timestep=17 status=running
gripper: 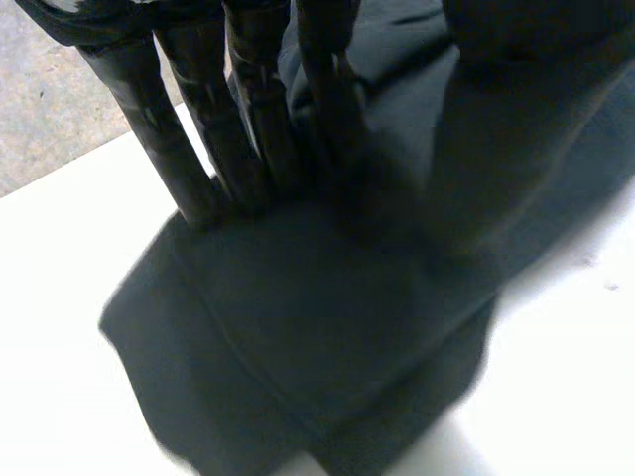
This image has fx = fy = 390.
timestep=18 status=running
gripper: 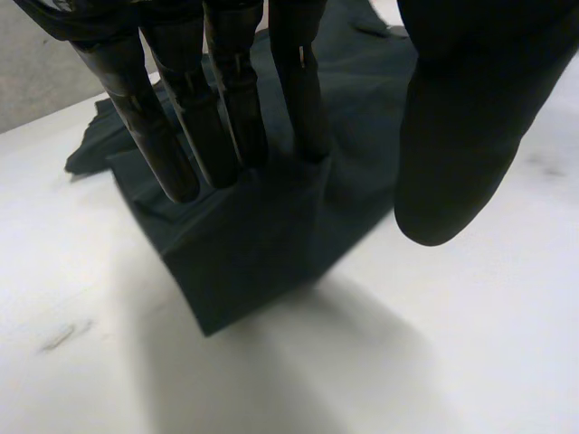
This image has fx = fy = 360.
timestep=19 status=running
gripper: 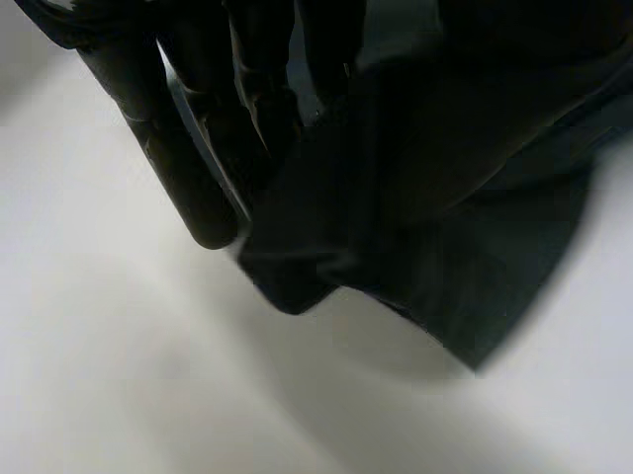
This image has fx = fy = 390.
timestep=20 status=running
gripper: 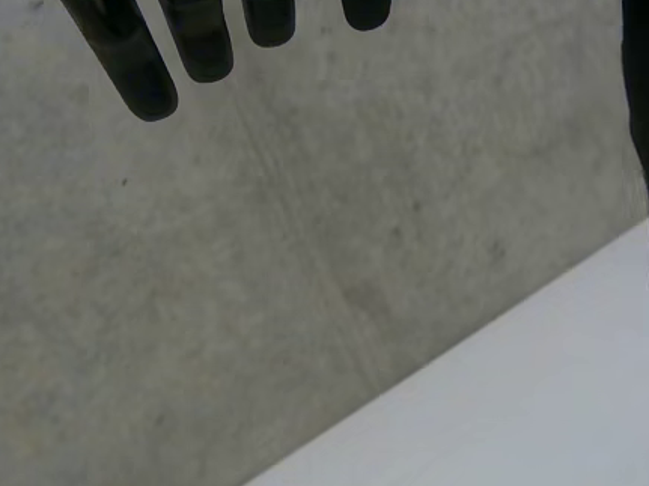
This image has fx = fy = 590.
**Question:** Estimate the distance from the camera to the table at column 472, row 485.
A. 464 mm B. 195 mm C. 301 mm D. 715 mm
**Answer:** A

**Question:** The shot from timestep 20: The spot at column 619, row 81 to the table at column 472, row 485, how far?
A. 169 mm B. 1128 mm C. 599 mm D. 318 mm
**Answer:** C

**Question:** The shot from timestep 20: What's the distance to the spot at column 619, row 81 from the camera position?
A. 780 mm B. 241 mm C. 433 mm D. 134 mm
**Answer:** A

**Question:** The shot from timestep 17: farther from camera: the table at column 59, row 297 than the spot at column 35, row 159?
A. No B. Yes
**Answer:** A

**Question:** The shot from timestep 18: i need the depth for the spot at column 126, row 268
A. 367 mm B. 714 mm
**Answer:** A

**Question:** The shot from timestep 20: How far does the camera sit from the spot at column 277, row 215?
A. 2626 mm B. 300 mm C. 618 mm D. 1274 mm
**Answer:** C

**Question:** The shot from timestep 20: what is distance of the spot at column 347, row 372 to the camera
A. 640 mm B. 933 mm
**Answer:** A

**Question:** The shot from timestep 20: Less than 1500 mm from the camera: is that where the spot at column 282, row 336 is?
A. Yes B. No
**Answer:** A

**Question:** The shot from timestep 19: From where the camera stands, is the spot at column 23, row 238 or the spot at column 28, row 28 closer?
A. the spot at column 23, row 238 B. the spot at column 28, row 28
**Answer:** A

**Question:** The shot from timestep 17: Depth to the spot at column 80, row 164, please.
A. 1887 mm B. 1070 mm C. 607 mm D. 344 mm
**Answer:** C

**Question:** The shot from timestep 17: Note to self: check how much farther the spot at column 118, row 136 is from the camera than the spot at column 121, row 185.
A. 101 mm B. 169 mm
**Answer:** A

